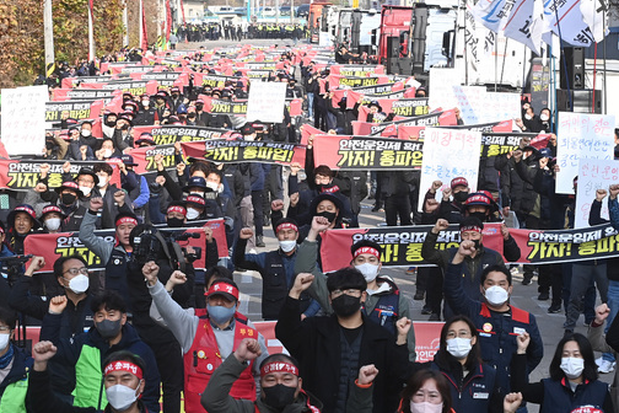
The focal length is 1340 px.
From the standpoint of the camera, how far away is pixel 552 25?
20.7 metres

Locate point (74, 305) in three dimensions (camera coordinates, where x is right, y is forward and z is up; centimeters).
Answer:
(-147, 833, -62)

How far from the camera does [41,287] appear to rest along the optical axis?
11.7 meters

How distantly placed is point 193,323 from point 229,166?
9.96 metres

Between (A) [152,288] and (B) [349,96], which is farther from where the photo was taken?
(B) [349,96]

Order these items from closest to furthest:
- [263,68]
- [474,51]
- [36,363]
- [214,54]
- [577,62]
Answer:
[36,363] → [577,62] → [474,51] → [263,68] → [214,54]

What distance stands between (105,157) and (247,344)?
10042 mm

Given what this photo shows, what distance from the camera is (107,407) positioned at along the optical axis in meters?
5.99

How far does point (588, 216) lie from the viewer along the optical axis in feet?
43.4

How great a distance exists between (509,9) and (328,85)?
11480 millimetres

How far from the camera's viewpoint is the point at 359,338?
711cm

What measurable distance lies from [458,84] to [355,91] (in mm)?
4733

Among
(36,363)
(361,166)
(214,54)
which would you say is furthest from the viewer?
(214,54)

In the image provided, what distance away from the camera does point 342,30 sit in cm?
7949

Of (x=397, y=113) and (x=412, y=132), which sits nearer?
(x=412, y=132)

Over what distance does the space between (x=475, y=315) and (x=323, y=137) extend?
849 centimetres

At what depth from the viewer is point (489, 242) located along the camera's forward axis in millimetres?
11948

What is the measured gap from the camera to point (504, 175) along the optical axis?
17.3 meters

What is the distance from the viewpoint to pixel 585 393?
7202 millimetres

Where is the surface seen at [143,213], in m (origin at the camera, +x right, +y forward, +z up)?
(-1.89, 15.19, -0.08)

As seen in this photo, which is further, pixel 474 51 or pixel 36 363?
pixel 474 51

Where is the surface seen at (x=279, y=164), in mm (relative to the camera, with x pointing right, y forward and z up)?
(-388, 17358, 546)

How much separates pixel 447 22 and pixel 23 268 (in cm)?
3842
